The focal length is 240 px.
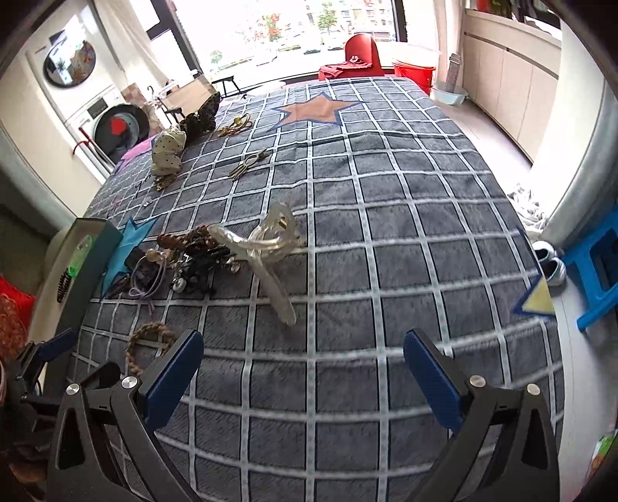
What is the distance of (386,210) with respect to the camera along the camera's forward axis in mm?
183

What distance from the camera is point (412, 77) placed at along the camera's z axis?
44.76 inches

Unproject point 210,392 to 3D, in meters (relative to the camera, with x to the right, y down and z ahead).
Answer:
(-0.064, 0.089, 0.139)

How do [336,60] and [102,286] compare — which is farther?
[336,60]

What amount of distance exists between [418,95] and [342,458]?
474 mm

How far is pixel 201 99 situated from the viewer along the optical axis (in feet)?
4.279

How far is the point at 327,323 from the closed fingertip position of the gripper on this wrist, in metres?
0.025

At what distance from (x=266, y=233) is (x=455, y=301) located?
0.462 feet

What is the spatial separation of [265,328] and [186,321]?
72 millimetres

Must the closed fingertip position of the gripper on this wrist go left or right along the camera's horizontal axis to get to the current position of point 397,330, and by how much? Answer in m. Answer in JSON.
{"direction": "right", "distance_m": 0.058}

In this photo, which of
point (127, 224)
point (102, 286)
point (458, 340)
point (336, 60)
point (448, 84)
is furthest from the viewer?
point (336, 60)

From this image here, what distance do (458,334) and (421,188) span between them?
130 millimetres

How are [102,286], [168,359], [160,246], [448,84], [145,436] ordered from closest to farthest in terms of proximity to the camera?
1. [145,436]
2. [168,359]
3. [160,246]
4. [102,286]
5. [448,84]

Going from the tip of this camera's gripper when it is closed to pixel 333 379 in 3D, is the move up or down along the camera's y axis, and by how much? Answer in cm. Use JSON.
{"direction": "down", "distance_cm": 3.3}

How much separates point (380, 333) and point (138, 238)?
288mm

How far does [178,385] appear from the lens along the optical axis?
7.7 centimetres

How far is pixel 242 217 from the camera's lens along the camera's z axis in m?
0.215

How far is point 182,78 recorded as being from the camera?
1.200 m

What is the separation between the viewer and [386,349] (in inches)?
5.19

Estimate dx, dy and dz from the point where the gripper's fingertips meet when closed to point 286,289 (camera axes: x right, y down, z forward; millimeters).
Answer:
(-13, -19, 38)

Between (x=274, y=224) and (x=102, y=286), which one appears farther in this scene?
(x=102, y=286)

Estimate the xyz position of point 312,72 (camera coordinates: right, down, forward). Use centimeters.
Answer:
(8.8, -162.6, 152.9)

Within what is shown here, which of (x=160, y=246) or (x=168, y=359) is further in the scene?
(x=160, y=246)

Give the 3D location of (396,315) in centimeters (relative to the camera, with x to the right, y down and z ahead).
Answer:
(6.0, 3.3, 14.0)

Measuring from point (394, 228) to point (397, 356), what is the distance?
0.096 meters

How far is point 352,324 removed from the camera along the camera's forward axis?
0.475 ft

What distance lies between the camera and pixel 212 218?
0.742 feet
